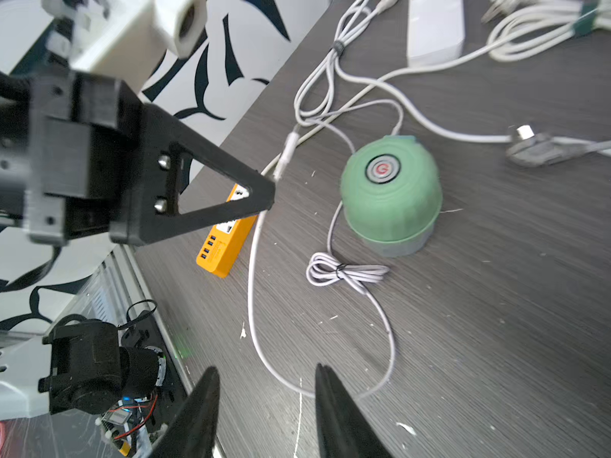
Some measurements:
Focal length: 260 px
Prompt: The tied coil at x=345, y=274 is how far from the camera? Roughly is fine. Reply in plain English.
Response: Around 30 cm.

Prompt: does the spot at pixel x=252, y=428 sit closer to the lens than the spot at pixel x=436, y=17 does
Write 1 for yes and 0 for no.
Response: 1

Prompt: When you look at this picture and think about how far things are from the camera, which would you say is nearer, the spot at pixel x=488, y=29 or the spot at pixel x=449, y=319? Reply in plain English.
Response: Closer: the spot at pixel x=449, y=319

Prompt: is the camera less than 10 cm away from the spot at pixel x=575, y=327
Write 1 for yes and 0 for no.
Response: 0

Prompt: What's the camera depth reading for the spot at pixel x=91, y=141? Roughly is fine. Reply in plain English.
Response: Maybe 9 cm.

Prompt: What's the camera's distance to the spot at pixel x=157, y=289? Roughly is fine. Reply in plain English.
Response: Close to 44 cm.

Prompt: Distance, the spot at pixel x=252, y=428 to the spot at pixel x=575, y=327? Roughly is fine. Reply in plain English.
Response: Estimated: 32 cm.

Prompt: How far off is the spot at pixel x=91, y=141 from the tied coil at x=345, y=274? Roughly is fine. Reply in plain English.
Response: Straight line: 26 cm.

